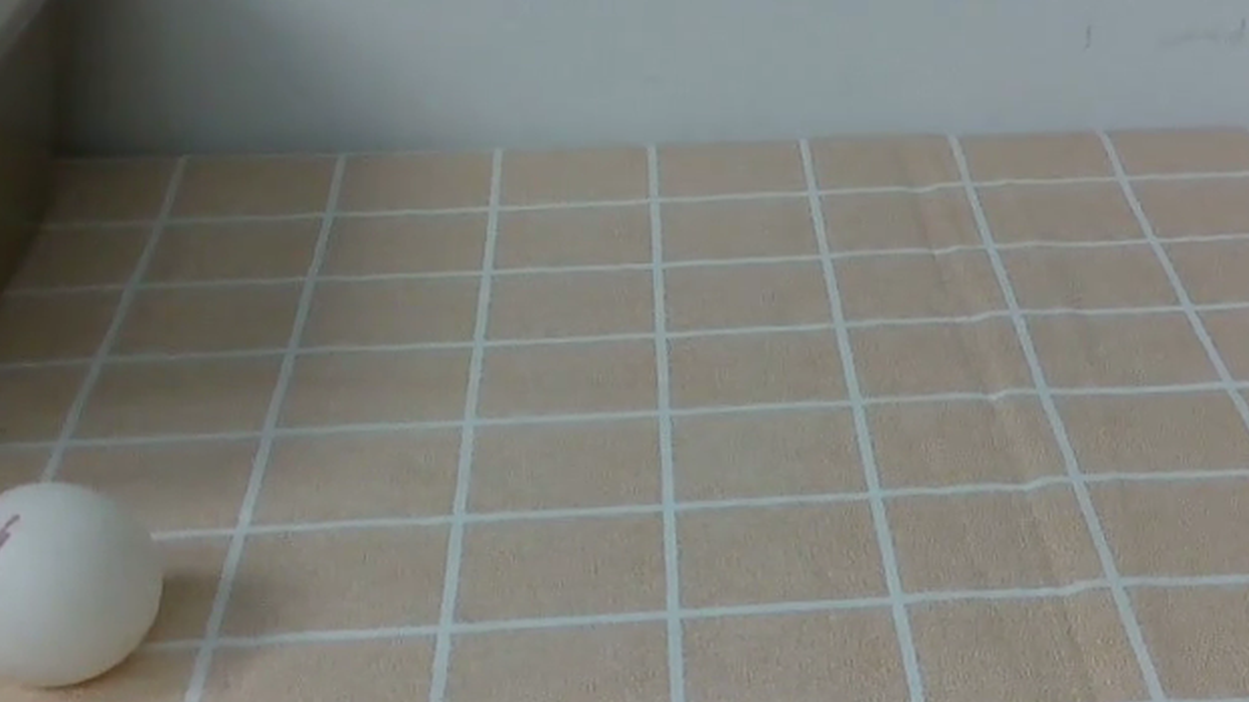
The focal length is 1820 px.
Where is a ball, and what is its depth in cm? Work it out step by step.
Location: (47, 584)
Endpoints: (14, 678), (89, 490)
Size in the image = √((89 − 14)² + (678 − 490)²) = 202 px
True size ≈ 3.9 cm
Depth = focal length × true size ÷ size in the image = 1820 × 3.9 ÷ 202 = 35.1 cm
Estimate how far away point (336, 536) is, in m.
0.410
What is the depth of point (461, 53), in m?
0.572
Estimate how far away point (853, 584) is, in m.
0.394
